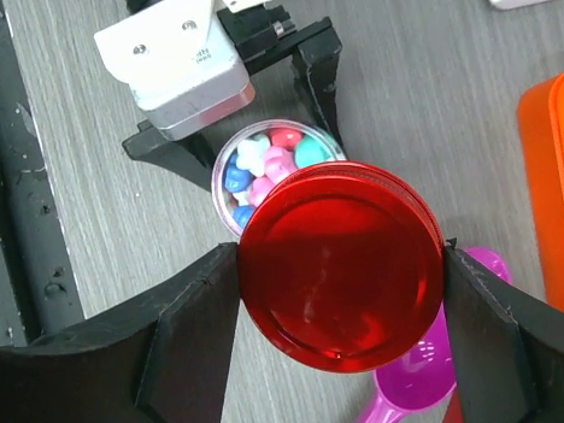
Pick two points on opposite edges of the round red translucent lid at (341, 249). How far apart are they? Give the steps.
Physical span ≈ 6.4 cm
Edges: (341, 162), (341, 371)
Apparent span = 371 - 162 = 209 px
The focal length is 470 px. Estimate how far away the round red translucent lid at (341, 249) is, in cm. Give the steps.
Distance = focal length * physical span / apparent span = 470 * 6.4 / 209 = 14.4 cm
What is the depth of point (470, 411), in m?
0.12
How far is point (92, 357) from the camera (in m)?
0.06
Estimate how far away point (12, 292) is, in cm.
33.3
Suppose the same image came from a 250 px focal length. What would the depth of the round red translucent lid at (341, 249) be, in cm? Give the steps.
Distance = focal length * physical span / apparent span = 250 * 6.4 / 209 = 7.7 cm
